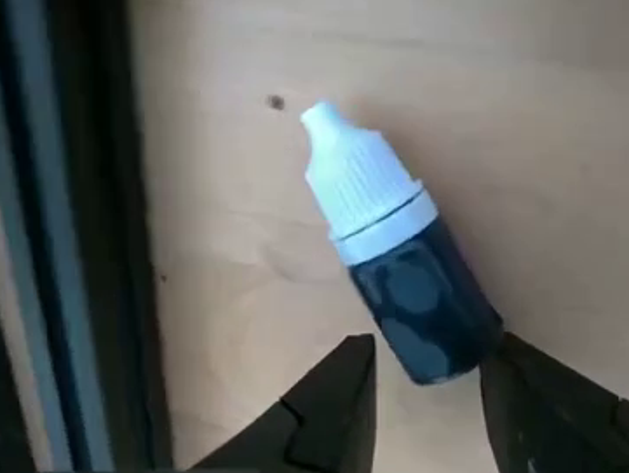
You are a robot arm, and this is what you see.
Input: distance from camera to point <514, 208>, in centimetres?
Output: 9.3 centimetres
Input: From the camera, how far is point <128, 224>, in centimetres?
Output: 12.0 centimetres
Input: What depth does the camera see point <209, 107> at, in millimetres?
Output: 111 millimetres
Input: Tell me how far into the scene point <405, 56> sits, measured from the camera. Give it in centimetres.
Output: 9.2 centimetres
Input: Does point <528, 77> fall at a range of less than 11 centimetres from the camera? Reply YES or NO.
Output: YES
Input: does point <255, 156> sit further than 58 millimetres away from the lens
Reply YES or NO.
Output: YES
